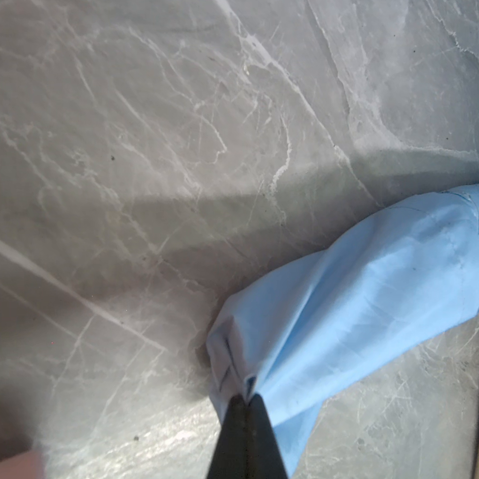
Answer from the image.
[request] Advance the TCP 1 inch along its approach direction: would it remain short of the light blue sleeve at (x=382, y=258)?
(A) No
(B) Yes
[reply] (B)
[request] How much lateral travel brings the tool tip in line with the light blue sleeve at (x=382, y=258)?
(A) left: 2.4 inches
(B) right: 2.4 inches
[reply] (B)
[request] In the camera on the hand, the light blue sleeve at (x=382, y=258) is how much up or down from the gripper center line? (in inches)
[reply] Up: 0.5 inches.
